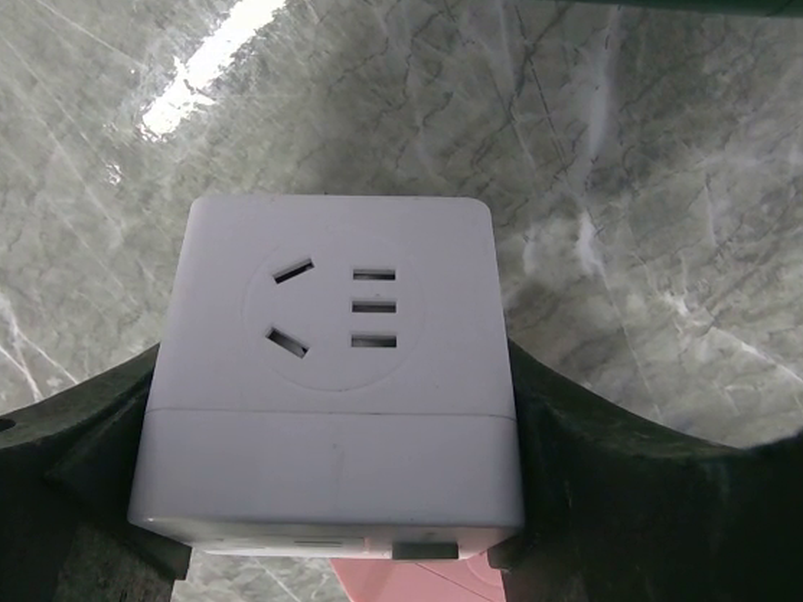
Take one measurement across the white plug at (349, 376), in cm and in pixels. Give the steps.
True size ~ 5.8 cm
Edges: (155, 374), (510, 379)
Size in the image = sqrt((510 - 155)**2 + (379 - 374)**2) = 355 px
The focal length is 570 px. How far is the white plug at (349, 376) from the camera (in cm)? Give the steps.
Distance from the camera = focal length * true size / size in the image = 570 * 5.8 / 355 = 9.3 cm
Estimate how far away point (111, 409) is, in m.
0.086
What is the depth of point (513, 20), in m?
0.122
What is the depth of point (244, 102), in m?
0.146
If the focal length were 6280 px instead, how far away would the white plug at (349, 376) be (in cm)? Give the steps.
Distance from the camera = focal length * true size / size in the image = 6280 * 5.8 / 355 = 102.6 cm
